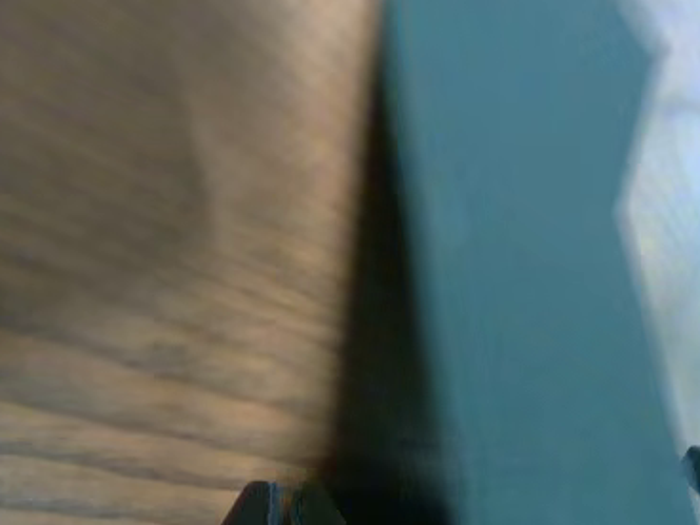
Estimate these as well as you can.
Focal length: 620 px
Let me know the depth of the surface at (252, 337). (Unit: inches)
The camera is separated from the surface at (252, 337) by 5.8 inches.
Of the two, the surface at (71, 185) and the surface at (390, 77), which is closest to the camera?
The nearer to the camera, of the surface at (71, 185) and the surface at (390, 77), is the surface at (71, 185).
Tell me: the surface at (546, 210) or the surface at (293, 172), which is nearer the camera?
From the camera's viewpoint, the closer of the surface at (546, 210) and the surface at (293, 172) is the surface at (293, 172).
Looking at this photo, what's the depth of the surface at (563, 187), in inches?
Measured from the camera, the surface at (563, 187) is 10.0 inches away.
